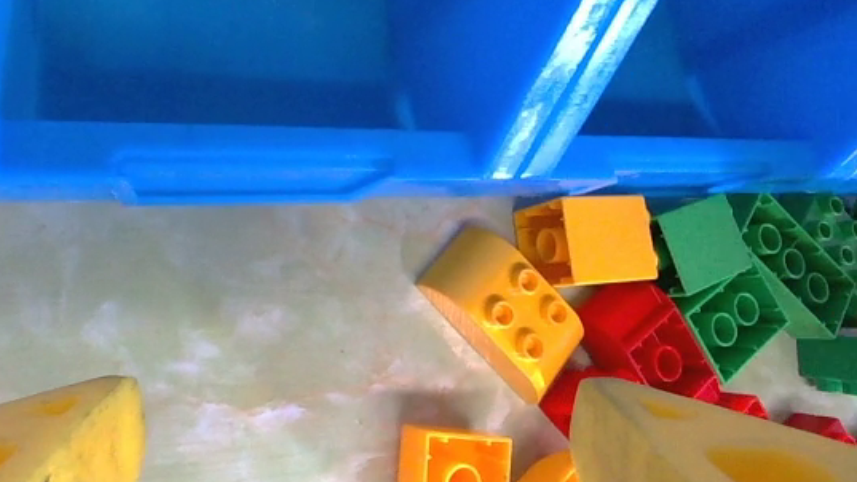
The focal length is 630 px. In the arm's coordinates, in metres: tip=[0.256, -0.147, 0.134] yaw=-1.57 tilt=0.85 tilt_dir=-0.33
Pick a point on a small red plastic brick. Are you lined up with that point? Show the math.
Small red plastic brick: at (634, 329)
Where the gripper would land, going straight down: (228, 359)
Gap right in the picture ~ 0.148 m
Gap up in the picture ~ 0.012 m
Picture right, in the arm's axes = (cos(yaw), sin(yaw)) = (cos(-1.57), sin(-1.57)) = (0.001, -1.000)
Picture up, in the arm's axes = (-sin(yaw), cos(yaw)) = (1.000, 0.001)
Move = gap right * picture right + gap up * picture up = 0.148 * (0.001, -1.000) + 0.012 * (1.000, 0.001) = (0.012, -0.148) m
New position = tip + move = (0.256, -0.147) + (0.012, -0.148) = (0.268, -0.295) m
Distance to move = sqrt(0.012**2 + (-0.148)**2) = 0.148 m
Lined up (within 0.02 m)? 0.148 >= 0.02, so no
